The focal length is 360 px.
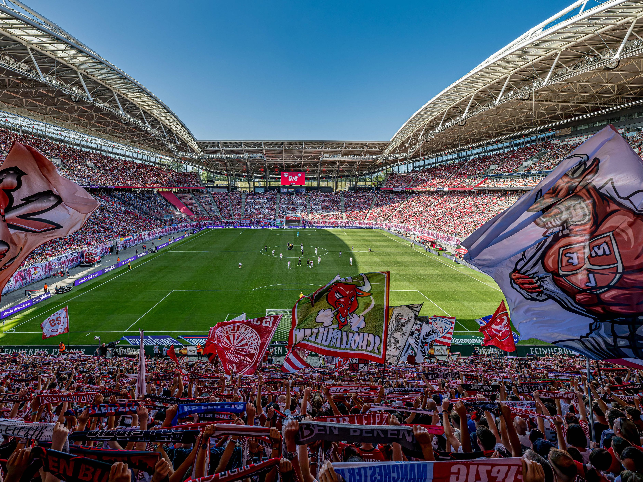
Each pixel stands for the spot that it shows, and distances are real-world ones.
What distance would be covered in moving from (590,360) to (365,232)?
55786 millimetres

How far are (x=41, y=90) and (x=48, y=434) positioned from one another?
42509 millimetres

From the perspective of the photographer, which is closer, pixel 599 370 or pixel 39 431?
pixel 39 431

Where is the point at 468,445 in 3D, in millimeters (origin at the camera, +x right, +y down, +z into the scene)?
(1472, 2065, 3778)

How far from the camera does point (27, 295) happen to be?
85.4 feet

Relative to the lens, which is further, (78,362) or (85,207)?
(78,362)

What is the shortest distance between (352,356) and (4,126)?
66.4 meters

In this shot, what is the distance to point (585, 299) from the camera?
18.6 ft

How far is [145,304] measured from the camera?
26.1m

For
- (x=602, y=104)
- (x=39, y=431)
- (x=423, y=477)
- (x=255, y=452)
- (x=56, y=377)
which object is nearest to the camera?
(x=423, y=477)

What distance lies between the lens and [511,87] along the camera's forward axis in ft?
136

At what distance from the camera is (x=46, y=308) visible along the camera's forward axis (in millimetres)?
24553

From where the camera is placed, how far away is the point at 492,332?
49.1 ft

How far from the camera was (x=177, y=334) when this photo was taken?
20768mm

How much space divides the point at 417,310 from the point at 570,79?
36802mm

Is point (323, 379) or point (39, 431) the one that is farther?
point (323, 379)

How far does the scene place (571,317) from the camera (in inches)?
227

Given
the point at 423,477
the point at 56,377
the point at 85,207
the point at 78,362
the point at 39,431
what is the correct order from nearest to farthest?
the point at 423,477
the point at 39,431
the point at 85,207
the point at 56,377
the point at 78,362

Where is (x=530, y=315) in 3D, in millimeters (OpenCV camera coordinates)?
(3352, 1203, 6092)

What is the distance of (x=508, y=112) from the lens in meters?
49.6

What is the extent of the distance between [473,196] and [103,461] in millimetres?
71390

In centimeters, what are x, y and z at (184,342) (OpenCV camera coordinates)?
(-751, 551, 1928)

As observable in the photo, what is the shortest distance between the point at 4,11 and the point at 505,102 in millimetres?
43234
